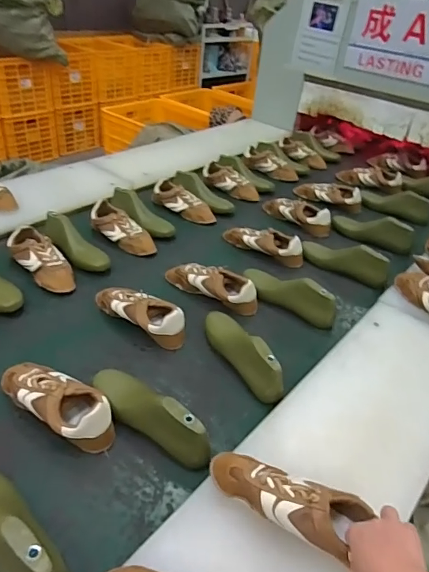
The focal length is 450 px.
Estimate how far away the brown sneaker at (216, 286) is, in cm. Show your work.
Opposite edges: (166, 271), (257, 309)
Real size parallel to the image plane ≈ 23.0 cm
Size in pixels = √((257 − 166)² + (309 − 271)²) = 99 px
Distance from the camera = focal length × real size / size in pixels = 450 × 23.0 / 99 = 104.5 cm
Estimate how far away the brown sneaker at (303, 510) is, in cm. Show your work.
Opposite edges: (210, 467), (348, 548)
Real size parallel to the image plane ≈ 20.6 cm
Size in pixels = √((348 − 210)² + (548 − 467)²) = 160 px
Distance from the camera = focal length × real size / size in pixels = 450 × 20.6 / 160 = 57.9 cm
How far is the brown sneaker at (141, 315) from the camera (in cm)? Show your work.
Opposite edges: (97, 292), (183, 344)
Real size parallel to the image plane ≈ 21.0 cm
Size in pixels = √((183 − 97)² + (344 − 292)²) = 100 px
Distance from the camera = focal length × real size / size in pixels = 450 × 21.0 / 100 = 94.5 cm
